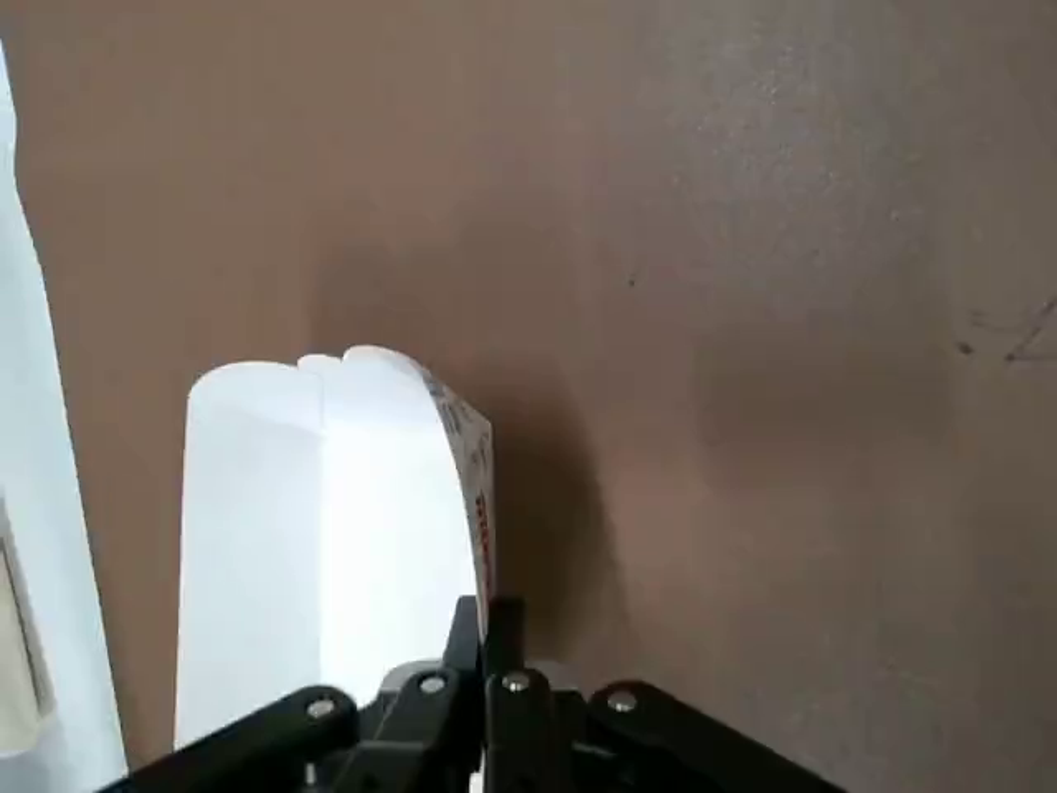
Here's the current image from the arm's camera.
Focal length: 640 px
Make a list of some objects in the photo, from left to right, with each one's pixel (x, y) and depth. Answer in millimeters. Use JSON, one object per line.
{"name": "white paper sheet", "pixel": [78, 747], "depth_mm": 359}
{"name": "beige plastic object", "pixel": [336, 512], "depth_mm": 209}

